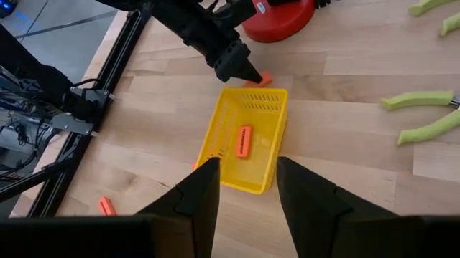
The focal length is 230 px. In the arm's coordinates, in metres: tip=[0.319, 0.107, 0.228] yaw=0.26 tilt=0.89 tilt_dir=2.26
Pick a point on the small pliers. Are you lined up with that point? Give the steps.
Small pliers: pixel (422, 97)
Spot straight below the gripper: (322, 209)
Gap right in the picture ≈ 0.140 m
Gap up in the picture ≈ 0.125 m
Picture right, in the arm's axes = (cos(yaw), sin(yaw)) = (cos(0.26), sin(0.26)) = (0.966, 0.257)
Picture up, in the arm's axes = (-sin(yaw), cos(yaw)) = (-0.257, 0.966)
Move = gap right × picture right + gap up × picture up = 0.140 × (0.966, 0.257) + 0.125 × (-0.257, 0.966) = (0.103, 0.157) m
Goal = tip + move = (0.319, 0.107) + (0.103, 0.157) = (0.422, 0.264) m
Length of the move = √(0.103² + 0.157²) = 0.188 m
Lined up (within 0.02 m)? 0.188 ≥ 0.02, so no
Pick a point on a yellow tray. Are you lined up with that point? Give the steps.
Yellow tray: pixel (249, 106)
Spot straight below the gripper: (322, 209)
Gap right in the picture ≈ -0.091 m
Gap up in the picture ≈ 0.171 m
Picture right, in the arm's axes = (cos(yaw), sin(yaw)) = (cos(0.26), sin(0.26)) = (0.966, 0.257)
Picture up, in the arm's axes = (-sin(yaw), cos(yaw)) = (-0.257, 0.966)
Move = gap right × picture right + gap up × picture up = -0.091 × (0.966, 0.257) + 0.171 × (-0.257, 0.966) = (-0.132, 0.142) m
Goal = tip + move = (0.319, 0.107) + (-0.132, 0.142) = (0.187, 0.249) m
Length of the move = √((-0.132)² + 0.142²) = 0.194 m
Lined up (within 0.02 m)? 0.194 ≥ 0.02, so no
